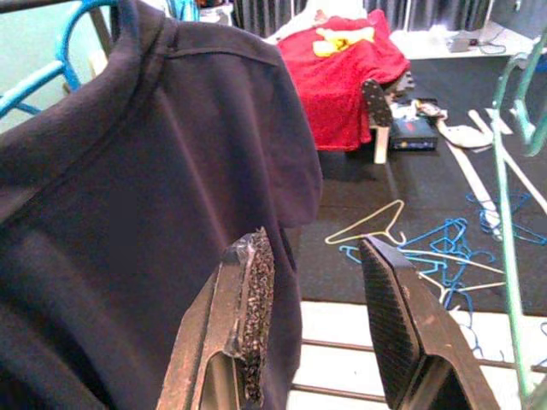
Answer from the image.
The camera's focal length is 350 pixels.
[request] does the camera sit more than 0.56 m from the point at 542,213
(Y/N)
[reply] Y.
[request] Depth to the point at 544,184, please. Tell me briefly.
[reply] Depth: 1.202 m.
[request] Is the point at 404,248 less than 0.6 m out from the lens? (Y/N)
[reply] N.
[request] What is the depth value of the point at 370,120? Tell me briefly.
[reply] The depth is 1.137 m.
